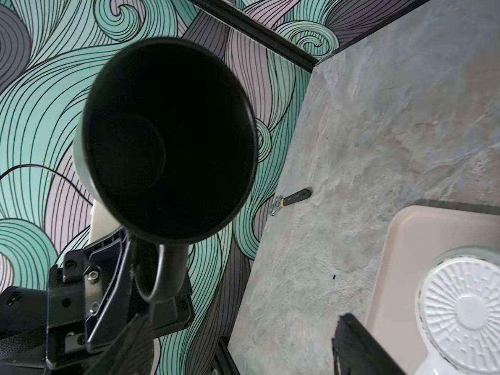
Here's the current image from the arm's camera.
Prompt: Does the ray from the fingers go within 2 centimetres of the handle seen at x=161, y=260? Format: JSON
Response: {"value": false}

Prompt: Does the TCP fall short of the handle seen at x=161, y=260 after 2 centimetres along its heading? Format: JSON
Response: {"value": true}

